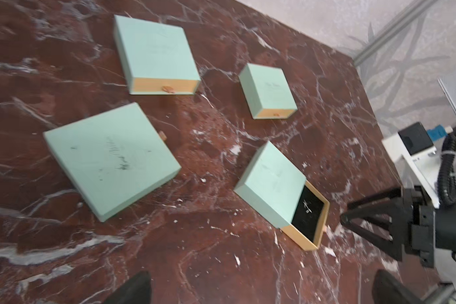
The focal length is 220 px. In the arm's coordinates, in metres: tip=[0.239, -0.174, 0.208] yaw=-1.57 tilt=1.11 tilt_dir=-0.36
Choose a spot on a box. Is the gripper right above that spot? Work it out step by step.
Box: at (113, 155)
Going straight down, the gripper lands at: (153, 291)
Offset right in the picture ≈ -0.074 m
Offset up in the picture ≈ 0.115 m
Picture right, in the arm's axes = (cos(yaw), sin(yaw)) = (cos(-1.57), sin(-1.57)) = (0.001, -1.000)
Picture up, in the arm's axes = (-sin(yaw), cos(yaw)) = (1.000, 0.001)
Move = offset right × picture right + offset up × picture up = -0.074 × (0.001, -1.000) + 0.115 × (1.000, 0.001) = (0.115, 0.074) m
New position = tip + move = (0.239, -0.174) + (0.115, 0.074) = (0.354, -0.100) m
Length of the move = √(0.115² + 0.074²) = 0.137 m
Lined up (within 0.02 m)? 0.137 ≥ 0.02, so no
